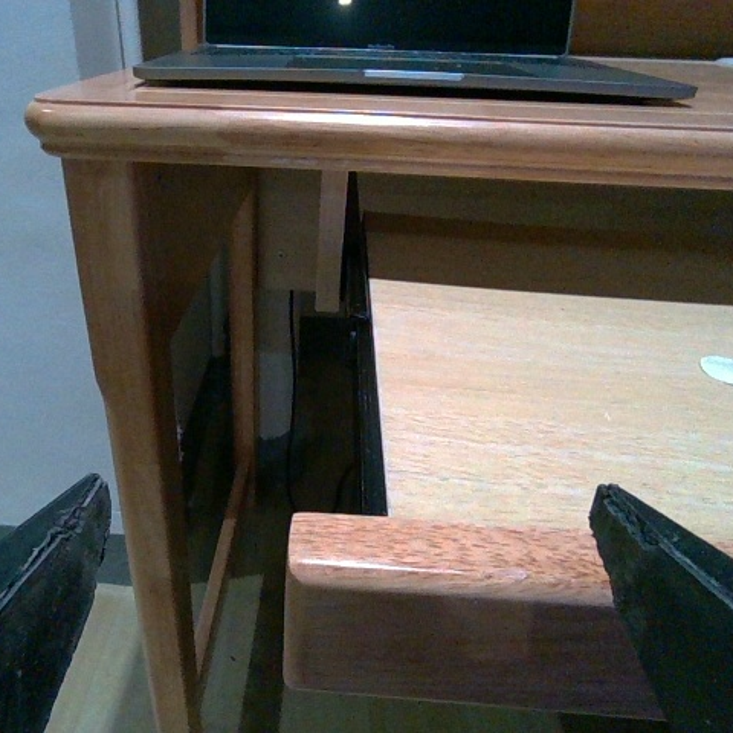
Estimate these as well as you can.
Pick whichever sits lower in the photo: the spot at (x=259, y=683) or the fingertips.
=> the spot at (x=259, y=683)
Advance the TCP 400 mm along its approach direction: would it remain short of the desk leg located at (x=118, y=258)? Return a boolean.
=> false
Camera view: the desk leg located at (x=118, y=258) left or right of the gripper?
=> left
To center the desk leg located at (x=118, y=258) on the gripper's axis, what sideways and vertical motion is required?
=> left by 105 mm and down by 42 mm
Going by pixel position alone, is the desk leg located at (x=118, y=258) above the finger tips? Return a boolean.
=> true
